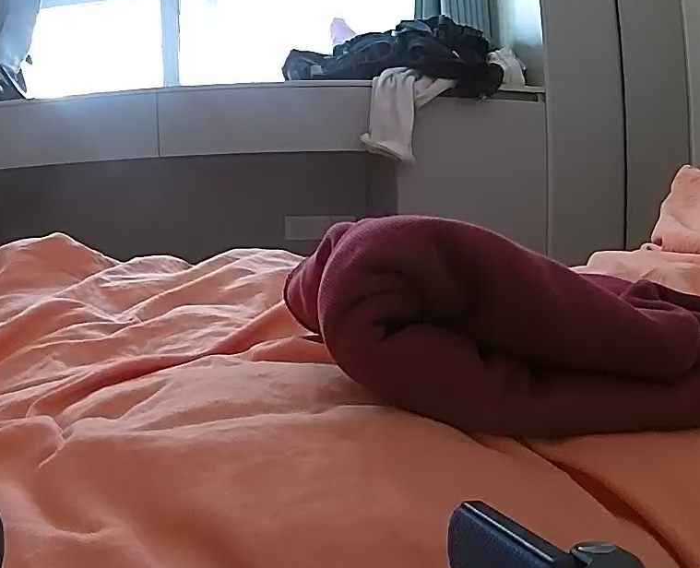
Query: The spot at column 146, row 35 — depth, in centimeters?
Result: 245.2 cm.
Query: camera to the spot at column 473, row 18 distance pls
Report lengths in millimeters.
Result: The camera is 2366 mm from the spot at column 473, row 18.
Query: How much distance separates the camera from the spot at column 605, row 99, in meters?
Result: Maybe 2.009 m.
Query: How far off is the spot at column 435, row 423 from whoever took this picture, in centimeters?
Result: Maybe 28.5 cm.
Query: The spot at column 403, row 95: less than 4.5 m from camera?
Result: Yes.
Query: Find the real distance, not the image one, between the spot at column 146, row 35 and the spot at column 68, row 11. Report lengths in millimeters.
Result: Roughly 330 mm in a straight line.
